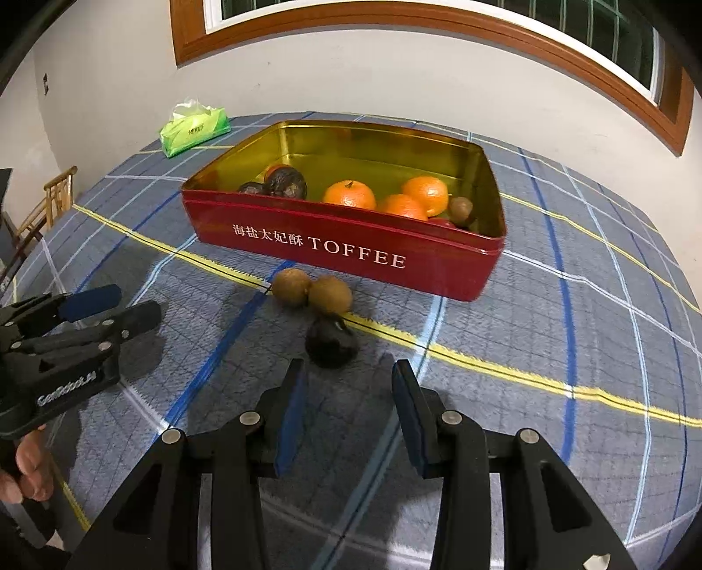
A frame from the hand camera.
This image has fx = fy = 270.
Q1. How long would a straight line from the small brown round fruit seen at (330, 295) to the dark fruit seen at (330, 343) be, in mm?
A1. approx. 27 mm

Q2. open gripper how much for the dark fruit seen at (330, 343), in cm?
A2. approx. 2.4 cm

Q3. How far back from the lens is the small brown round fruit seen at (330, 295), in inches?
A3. approx. 5.5 in

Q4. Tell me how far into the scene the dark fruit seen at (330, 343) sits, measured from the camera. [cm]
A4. approx. 12.6 cm

